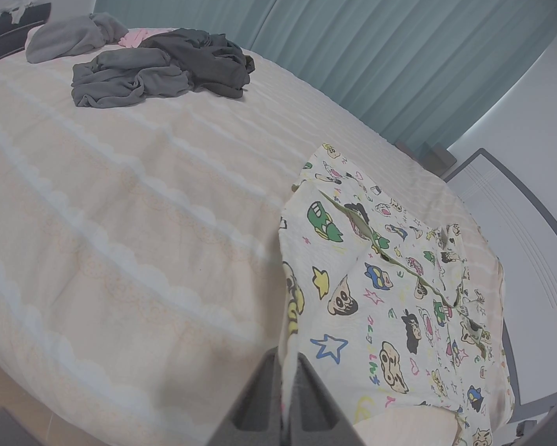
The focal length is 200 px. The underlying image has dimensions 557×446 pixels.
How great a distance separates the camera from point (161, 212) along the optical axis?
0.17m

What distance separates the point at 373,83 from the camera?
4.050 ft

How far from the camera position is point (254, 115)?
39.0cm

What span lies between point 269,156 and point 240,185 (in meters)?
0.10

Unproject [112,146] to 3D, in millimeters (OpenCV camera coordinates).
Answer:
(-181, -88, 182)

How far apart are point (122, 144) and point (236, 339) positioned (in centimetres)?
23.5

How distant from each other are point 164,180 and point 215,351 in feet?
0.54

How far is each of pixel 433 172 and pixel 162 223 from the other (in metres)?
1.74

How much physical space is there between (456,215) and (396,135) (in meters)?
1.13

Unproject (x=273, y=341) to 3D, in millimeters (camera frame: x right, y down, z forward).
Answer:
(-4, 90, 138)

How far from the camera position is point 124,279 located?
0.386ft

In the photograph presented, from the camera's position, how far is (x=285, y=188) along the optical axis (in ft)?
0.89

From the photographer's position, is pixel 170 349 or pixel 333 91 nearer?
pixel 170 349

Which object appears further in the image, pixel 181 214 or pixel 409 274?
pixel 409 274

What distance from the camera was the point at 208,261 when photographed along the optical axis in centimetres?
15.9

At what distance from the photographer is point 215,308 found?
13.7 cm

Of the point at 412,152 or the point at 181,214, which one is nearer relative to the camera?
the point at 181,214

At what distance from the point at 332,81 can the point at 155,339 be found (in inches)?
66.07

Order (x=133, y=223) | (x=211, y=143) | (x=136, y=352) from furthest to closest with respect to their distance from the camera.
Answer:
1. (x=211, y=143)
2. (x=133, y=223)
3. (x=136, y=352)

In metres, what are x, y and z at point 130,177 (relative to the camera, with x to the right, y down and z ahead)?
(-0.141, -0.046, 0.170)

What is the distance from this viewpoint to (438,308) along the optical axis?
0.26 meters

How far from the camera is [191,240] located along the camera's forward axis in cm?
16.3

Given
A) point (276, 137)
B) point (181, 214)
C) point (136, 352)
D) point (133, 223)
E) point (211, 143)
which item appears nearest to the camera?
point (136, 352)
